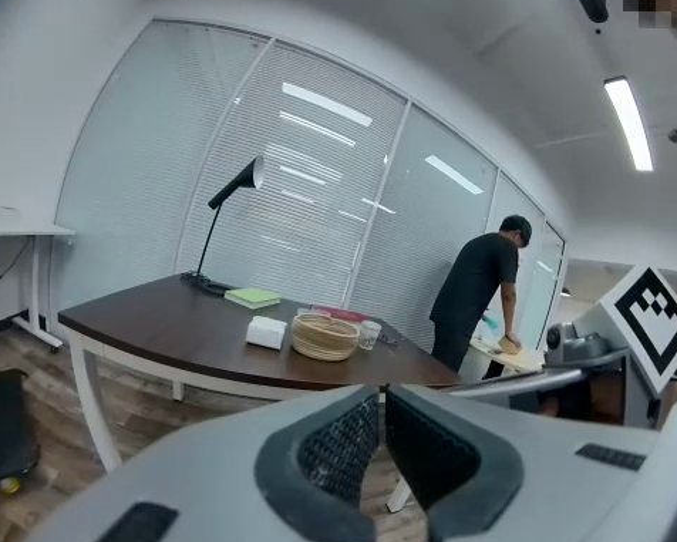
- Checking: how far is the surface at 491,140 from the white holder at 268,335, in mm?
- Roughly 2452 mm
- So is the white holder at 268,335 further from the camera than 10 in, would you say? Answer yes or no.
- Yes
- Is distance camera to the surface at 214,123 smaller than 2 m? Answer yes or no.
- Yes
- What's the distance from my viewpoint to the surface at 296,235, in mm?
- Roughly 1293 mm
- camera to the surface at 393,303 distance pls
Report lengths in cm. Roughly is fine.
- Roughly 150 cm
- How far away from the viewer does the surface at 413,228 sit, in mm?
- Roughly 1477 mm
